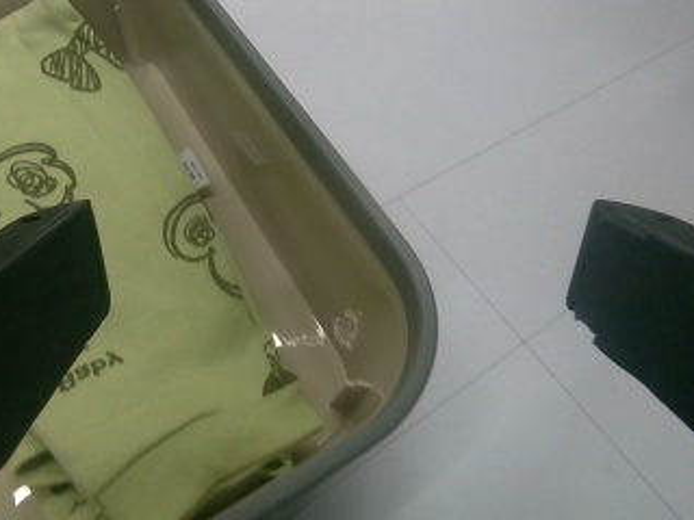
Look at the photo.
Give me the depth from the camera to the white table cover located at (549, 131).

roughly 28.4 cm

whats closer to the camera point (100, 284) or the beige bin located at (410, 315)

point (100, 284)

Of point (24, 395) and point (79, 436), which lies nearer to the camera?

point (24, 395)

